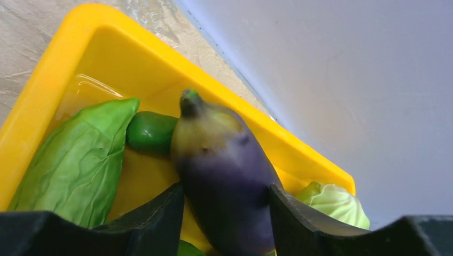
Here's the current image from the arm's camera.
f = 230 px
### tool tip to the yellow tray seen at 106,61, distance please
105 mm

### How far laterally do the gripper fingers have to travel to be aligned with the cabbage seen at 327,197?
right by 115 mm

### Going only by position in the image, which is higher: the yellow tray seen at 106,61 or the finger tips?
the yellow tray seen at 106,61

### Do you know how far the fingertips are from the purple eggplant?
34 mm

